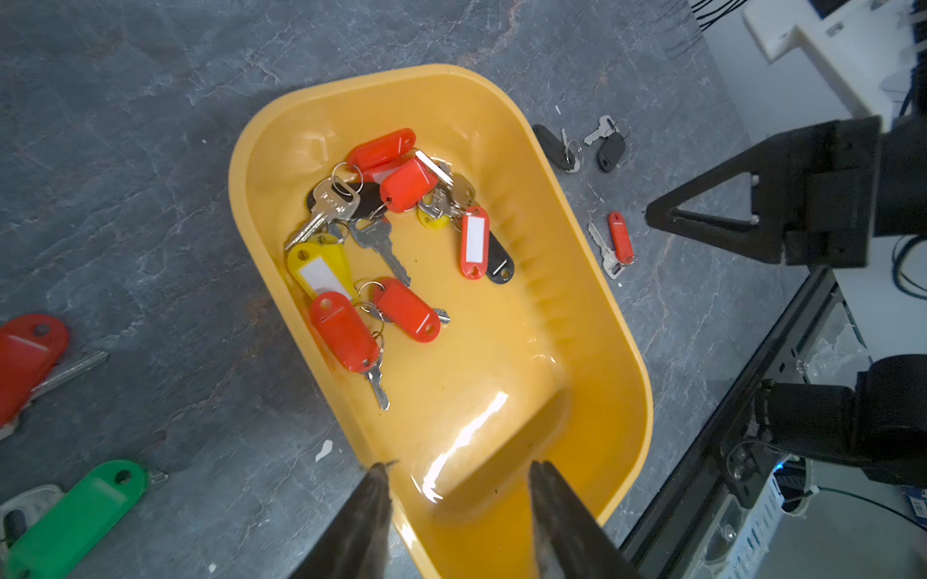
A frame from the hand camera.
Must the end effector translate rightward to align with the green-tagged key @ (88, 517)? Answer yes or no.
no

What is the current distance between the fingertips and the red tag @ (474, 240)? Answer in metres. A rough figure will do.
0.16 meters

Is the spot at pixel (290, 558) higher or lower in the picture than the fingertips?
lower

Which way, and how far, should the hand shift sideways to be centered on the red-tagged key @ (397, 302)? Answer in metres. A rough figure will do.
0.04 meters left

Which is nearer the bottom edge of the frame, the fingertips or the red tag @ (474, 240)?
the fingertips

